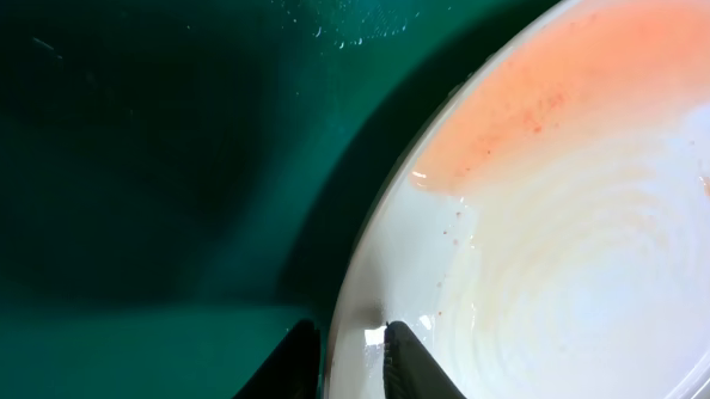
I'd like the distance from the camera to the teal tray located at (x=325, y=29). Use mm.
79 mm
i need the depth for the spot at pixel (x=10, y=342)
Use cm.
8.4 cm
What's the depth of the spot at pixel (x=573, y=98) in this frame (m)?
0.100 m
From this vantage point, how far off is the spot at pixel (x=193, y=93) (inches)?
3.0 in
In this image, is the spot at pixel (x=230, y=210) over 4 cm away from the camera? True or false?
True
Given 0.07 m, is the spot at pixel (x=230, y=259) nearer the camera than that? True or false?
False
